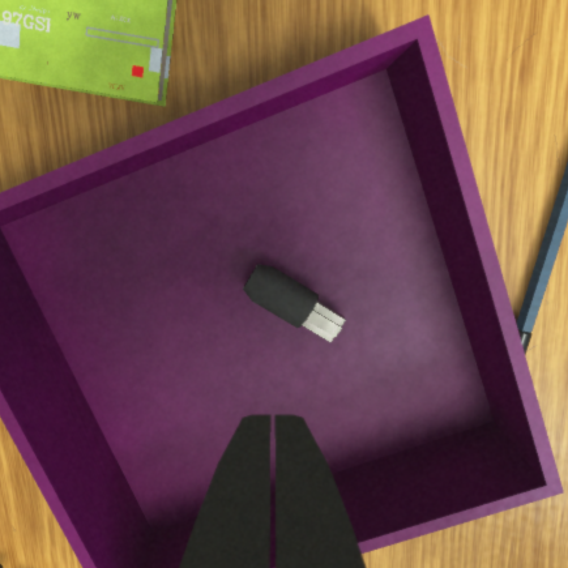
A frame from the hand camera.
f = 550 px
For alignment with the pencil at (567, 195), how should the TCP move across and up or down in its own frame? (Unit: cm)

12.0 cm to the right, 1.4 cm up

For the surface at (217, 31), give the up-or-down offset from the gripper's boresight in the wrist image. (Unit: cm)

7.2 cm up

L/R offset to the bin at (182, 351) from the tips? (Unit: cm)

4.1 cm to the left

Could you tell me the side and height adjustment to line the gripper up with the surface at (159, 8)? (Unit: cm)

4.2 cm to the left, 8.0 cm up

